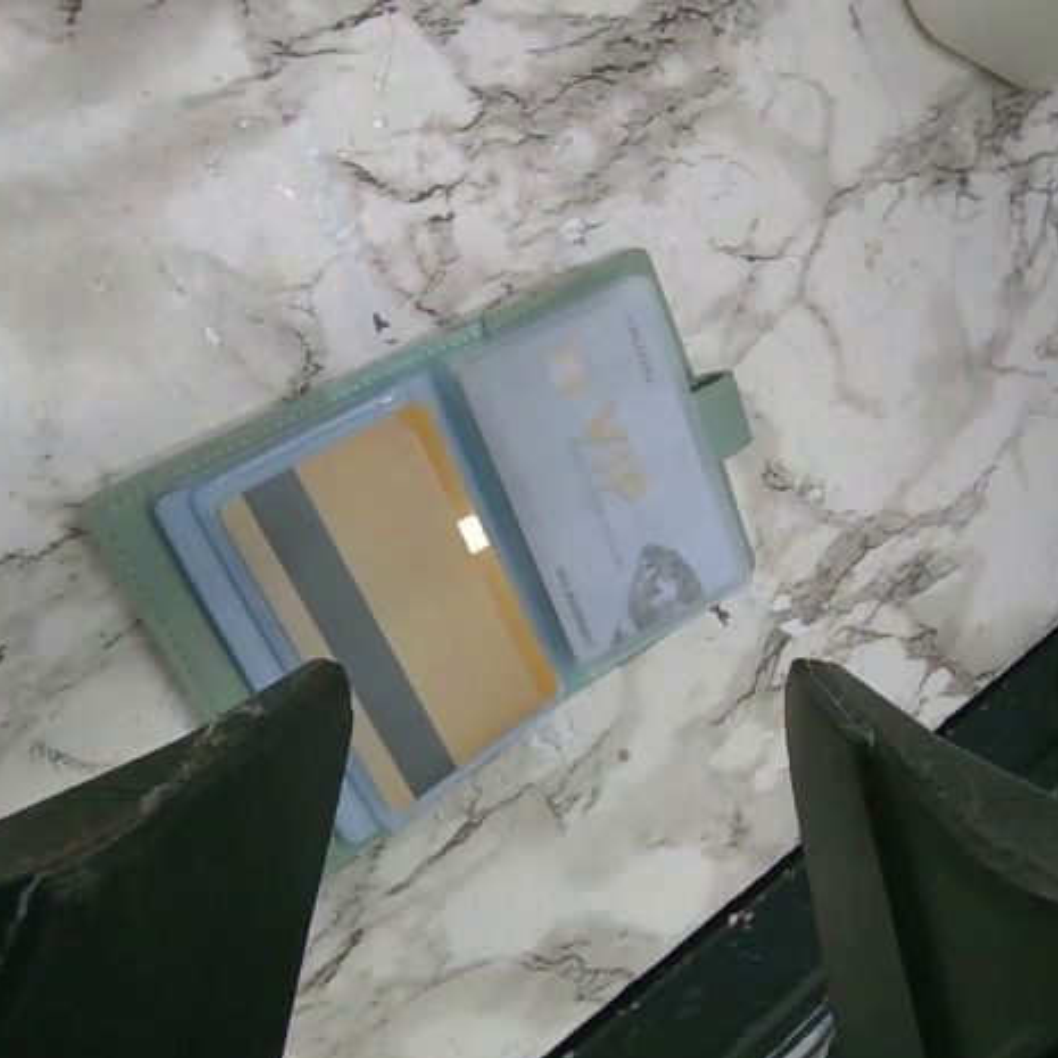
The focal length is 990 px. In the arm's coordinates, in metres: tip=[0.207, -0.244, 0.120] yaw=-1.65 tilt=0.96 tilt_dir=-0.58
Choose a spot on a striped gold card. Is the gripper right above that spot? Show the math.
Striped gold card: at (358, 533)
Going straight down, the gripper lands at: (349, 614)
Gap right in the image ≈ 0.003 m
Gap up in the image ≈ 0.018 m
Image right, in the arm's axes = (cos(yaw), sin(yaw)) = (cos(-1.65), sin(-1.65)) = (-0.079, -0.997)
Image up, in the arm's axes = (-sin(yaw), cos(yaw)) = (0.997, -0.079)
Move = gap right × image right + gap up × image up = 0.003 × (-0.079, -0.997) + 0.018 × (0.997, -0.079) = (0.018, -0.004) m
Goal = tip + move = (0.207, -0.244) + (0.018, -0.004) = (0.225, -0.248) m
Length of the move = √(0.018² + (-0.004)²) = 0.018 m
Lined up (within 0.02 m)? 0.018 < 0.02, so yes
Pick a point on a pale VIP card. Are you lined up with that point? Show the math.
Pale VIP card: at (579, 387)
Going straight down, the gripper lands at: (349, 614)
Gap right in the image ≈ 0.059 m
Gap up in the image ≈ 0.054 m
Image right, in the arm's axes = (cos(yaw), sin(yaw)) = (cos(-1.65), sin(-1.65)) = (-0.079, -0.997)
Image up, in the arm's axes = (-sin(yaw), cos(yaw)) = (0.997, -0.079)
Move = gap right × image right + gap up × image up = 0.059 × (-0.079, -0.997) + 0.054 × (0.997, -0.079) = (0.049, -0.063) m
Goal = tip + move = (0.207, -0.244) + (0.049, -0.063) = (0.256, -0.307) m
Length of the move = √(0.049² + (-0.063)²) = 0.080 m
Lined up (within 0.02 m)? 0.080 ≥ 0.02, so no
